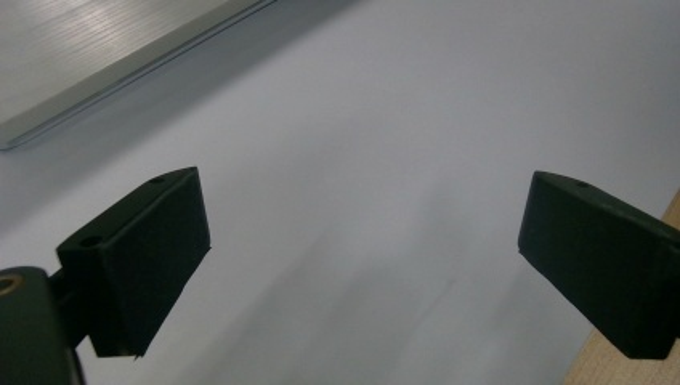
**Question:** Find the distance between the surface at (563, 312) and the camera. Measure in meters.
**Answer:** 0.123 metres

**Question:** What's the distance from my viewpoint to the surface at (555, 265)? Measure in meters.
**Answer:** 0.080 metres

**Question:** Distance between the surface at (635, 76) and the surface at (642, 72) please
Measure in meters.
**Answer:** 0.005 metres

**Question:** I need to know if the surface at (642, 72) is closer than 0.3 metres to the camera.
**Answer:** Yes

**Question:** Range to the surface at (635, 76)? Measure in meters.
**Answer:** 0.187 metres

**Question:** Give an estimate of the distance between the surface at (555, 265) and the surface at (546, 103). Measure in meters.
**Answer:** 0.129 metres

